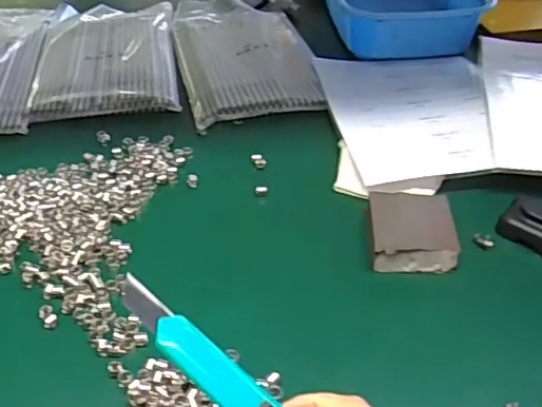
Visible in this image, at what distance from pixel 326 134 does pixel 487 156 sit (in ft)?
0.560

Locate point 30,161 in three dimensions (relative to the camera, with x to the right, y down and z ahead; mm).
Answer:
(-263, -45, 626)

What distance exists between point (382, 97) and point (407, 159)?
15.7 cm

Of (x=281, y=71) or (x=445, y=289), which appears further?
(x=281, y=71)

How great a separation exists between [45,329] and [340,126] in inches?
15.18

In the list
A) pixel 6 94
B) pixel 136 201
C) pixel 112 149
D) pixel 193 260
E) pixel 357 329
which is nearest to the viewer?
pixel 357 329

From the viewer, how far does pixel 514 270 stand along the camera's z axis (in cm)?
51.9

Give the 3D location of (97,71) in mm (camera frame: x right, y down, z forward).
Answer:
(-231, -176, 770)

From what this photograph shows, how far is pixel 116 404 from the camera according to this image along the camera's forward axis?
0.404 m

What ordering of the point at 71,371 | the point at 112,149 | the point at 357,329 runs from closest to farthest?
the point at 71,371
the point at 357,329
the point at 112,149

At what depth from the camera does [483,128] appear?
650 millimetres

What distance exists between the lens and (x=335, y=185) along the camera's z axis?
1.973ft

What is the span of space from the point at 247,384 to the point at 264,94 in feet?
1.617

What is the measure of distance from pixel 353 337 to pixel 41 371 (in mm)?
238

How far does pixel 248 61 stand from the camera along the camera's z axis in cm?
78.8

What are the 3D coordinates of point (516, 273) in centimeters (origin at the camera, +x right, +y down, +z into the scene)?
(20.5, 5.9, 51.6)

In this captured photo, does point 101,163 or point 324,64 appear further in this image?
point 324,64

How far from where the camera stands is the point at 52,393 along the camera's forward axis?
411 millimetres

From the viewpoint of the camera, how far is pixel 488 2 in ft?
2.711

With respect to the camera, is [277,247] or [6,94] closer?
[277,247]

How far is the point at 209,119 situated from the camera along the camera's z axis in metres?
0.694

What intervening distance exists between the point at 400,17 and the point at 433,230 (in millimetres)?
377

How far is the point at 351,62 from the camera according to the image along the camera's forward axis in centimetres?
84.6
